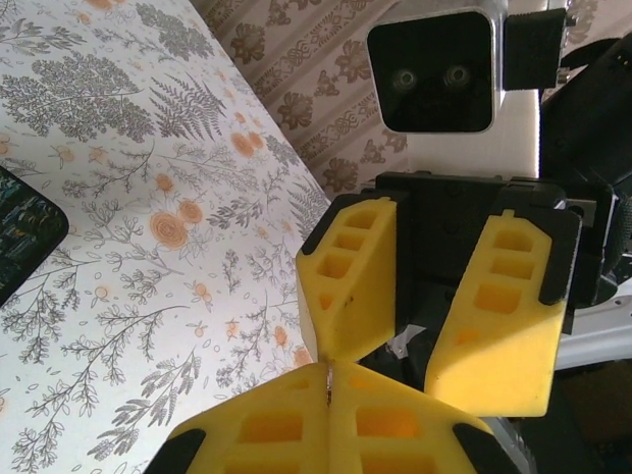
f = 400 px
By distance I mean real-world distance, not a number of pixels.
d(the spot at (288,227), the spot at (5,152)): 32.5 cm
measured depth of the spot at (338,122): 69.8 cm
the spot at (168,417) depth from viewpoint: 29.7 cm
the spot at (123,162) z distance from camera: 37.8 cm
est. distance the spot at (123,162) to the spot at (338,122): 41.1 cm
